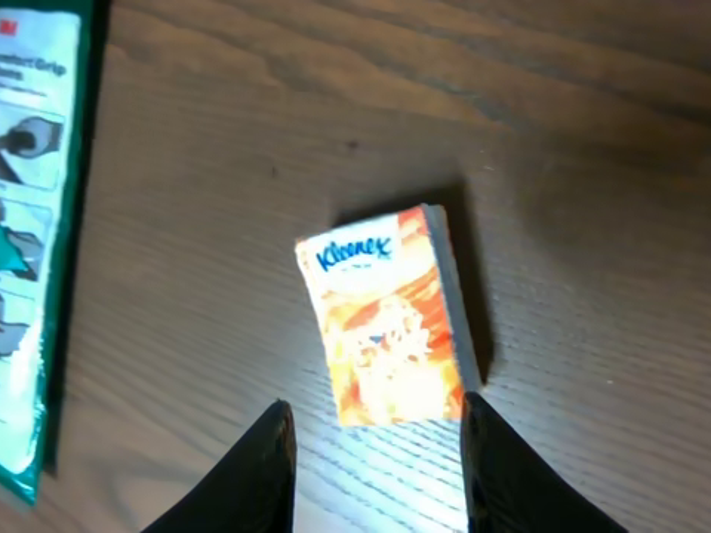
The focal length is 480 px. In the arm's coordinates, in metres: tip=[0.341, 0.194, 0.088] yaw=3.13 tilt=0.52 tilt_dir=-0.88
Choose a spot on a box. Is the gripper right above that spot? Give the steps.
Box: pixel (387, 317)
Going straight down, the gripper lands at: (440, 362)
Gap right in the image ≈ -0.018 m
Gap up in the image ≈ 0.014 m
Image right, in the arm's axes = (cos(yaw), sin(yaw)) = (cos(3.13), sin(3.13)) = (-1.000, 0.012)
Image up, in the arm's axes = (-sin(yaw), cos(yaw)) = (-0.012, -1.000)
Move = gap right × image right + gap up × image up = -0.018 × (-1.000, 0.012) + 0.014 × (-0.012, -1.000) = (0.018, -0.014) m
Goal = tip + move = (0.341, 0.194) + (0.018, -0.014) = (0.359, 0.180) m
Distance to move = √(0.018² + (-0.014)²) = 0.023 m
Lined up (within 0.02 m)? 0.023 ≥ 0.02, so no
